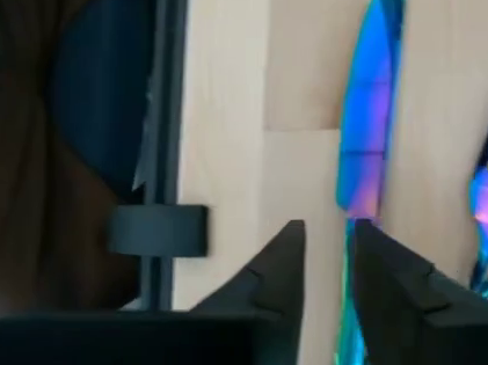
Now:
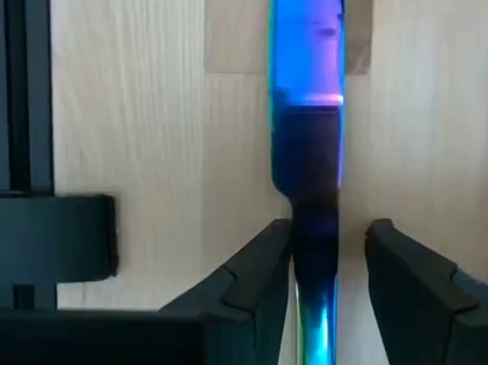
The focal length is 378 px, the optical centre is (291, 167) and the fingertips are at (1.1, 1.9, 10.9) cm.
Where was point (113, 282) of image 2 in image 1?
[204, 258]
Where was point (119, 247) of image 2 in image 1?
[209, 238]
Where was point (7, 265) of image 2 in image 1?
[147, 246]
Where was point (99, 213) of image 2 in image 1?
[199, 217]
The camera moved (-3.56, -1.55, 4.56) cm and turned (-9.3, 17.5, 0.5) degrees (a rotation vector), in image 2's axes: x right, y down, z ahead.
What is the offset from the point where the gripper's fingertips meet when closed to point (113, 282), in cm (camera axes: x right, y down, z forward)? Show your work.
Same point in image 1: (204, 258)
Lens distortion: small
Corrected for the turn = (204, 258) rotated by (9.3, -17.5, -0.5) degrees = (74, 203)
Parallax in y = 203 - 282 = -79 px
Pixels from centre = 203 - 167 = 36 px
Depth = (focal length · move down - pixels from centre · move ahead) / parallax = (378 · (-1.55) - 36 · 4.56) / (-79) = (-585.9 - 164.16) / (-79) = -750.06 / (-79) = 9.5 cm
Right of the camera = (x - centre x) · depth / focal length = (113 - 291) · 9.5 / 378 = -4.5 cm
Down from the camera = (y - centre y) · depth / focal length = (282 - 167) · 9.5 / 378 = 2.9 cm
Offset = (right, down, depth) - fingertips = (-4.5, 2.9, 9.5) - (1.1, 1.9, 10.9) = (-5.6, 1.0, -1.4) cm
Would the fingertips close on that exact spot? no
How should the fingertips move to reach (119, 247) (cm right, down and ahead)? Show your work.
Same point in image 1: (209, 238)
Lens distortion: small
Corrected for the turn = (209, 238) rotated by (9.3, -17.5, -0.5) degrees = (78, 182)
Parallax in y = 182 - 247 = -65 px
Pixels from centre = 182 - 167 = 15 px
Depth = (focal length · move down - pixels from centre · move ahead) / parallax = (378 · (-1.55) - 15 · 4.56) / (-65) = (-585.9 - 68.4) / (-65) = -654.3 / (-65) = 10.1 cm
Right of the camera = (x - centre x) · depth / focal length = (119 - 291) · 10.1 / 378 = -4.6 cm
Down from the camera = (y - centre y) · depth / focal length = (247 - 167) · 10.1 / 378 = 2.1 cm
Offset = (right, down, depth) - fingertips = (-4.6, 2.1, 10.1) - (1.1, 1.9, 10.9) = (-5.7, 0.2, -0.8) cm
Would the fingertips close on that exact spot? no
